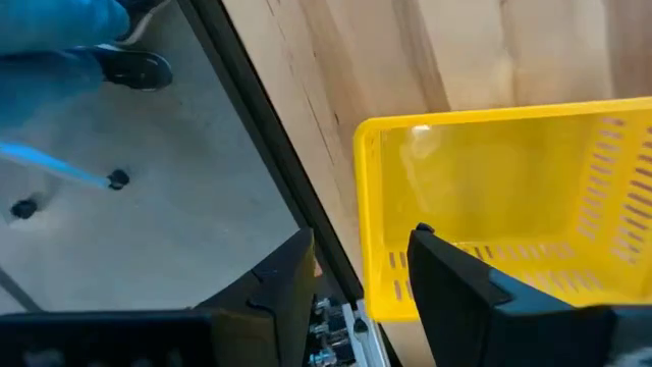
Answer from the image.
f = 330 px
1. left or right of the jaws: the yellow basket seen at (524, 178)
right
